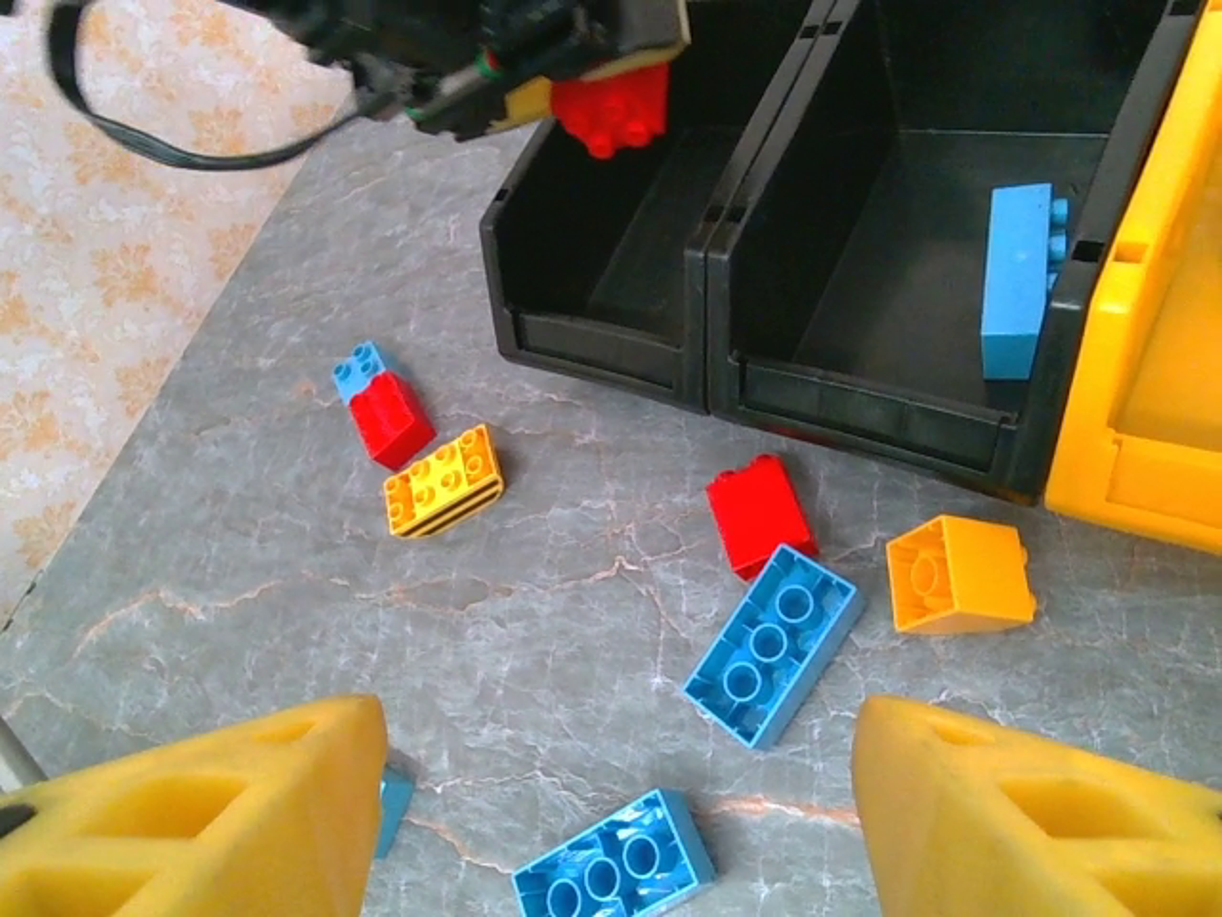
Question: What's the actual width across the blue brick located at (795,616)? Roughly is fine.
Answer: 0.03m

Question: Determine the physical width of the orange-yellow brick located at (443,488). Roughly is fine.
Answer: 0.04m

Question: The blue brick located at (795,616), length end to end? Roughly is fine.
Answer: 0.06m

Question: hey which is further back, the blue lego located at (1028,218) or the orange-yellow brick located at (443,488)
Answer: the orange-yellow brick

